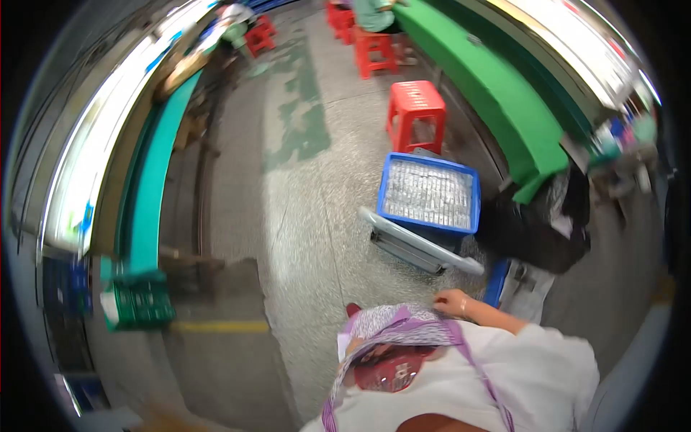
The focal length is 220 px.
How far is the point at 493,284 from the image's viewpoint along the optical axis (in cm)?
108.7

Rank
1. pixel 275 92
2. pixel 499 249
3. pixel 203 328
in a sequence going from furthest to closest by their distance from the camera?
1. pixel 275 92
2. pixel 203 328
3. pixel 499 249

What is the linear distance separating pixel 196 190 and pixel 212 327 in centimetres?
124.9

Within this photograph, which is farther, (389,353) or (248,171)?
(248,171)

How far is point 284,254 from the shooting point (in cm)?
147.4

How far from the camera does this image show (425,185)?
111.3 centimetres

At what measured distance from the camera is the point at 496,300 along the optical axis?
973mm

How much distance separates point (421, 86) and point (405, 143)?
1.322 feet

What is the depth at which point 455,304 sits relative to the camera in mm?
454

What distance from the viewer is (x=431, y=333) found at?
10.13 inches

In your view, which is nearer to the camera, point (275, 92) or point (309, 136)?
point (309, 136)

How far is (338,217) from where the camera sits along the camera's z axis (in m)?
1.46

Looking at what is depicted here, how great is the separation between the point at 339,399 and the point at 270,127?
79.78 inches

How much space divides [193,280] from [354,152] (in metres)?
1.78

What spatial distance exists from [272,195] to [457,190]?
127.4cm

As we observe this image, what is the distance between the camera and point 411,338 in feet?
0.88

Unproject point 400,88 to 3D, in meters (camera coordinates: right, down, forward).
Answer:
(0.340, -0.835, 1.132)

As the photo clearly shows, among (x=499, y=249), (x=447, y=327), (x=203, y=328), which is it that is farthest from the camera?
(x=203, y=328)

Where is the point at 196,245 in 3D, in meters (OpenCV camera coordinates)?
(-1.313, 0.170, 1.638)

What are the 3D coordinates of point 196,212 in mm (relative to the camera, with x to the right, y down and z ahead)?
(-1338, -118, 1673)

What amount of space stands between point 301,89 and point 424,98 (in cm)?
127.5

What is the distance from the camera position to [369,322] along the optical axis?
0.72 meters

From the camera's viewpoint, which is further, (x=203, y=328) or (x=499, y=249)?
(x=203, y=328)
